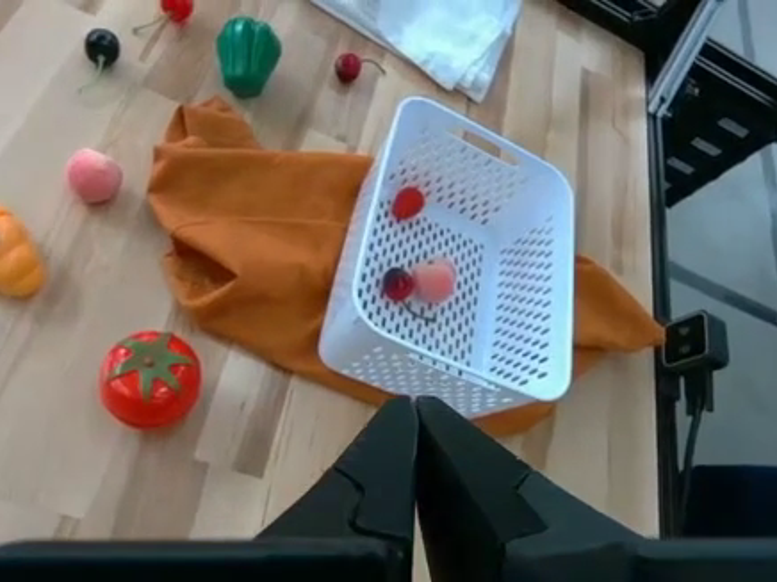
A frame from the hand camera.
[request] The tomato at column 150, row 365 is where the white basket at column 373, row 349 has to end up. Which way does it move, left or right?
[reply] Left.
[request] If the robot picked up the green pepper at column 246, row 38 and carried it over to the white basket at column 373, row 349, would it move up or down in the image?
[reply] Down.
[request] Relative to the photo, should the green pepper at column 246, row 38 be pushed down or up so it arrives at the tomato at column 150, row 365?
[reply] Down.
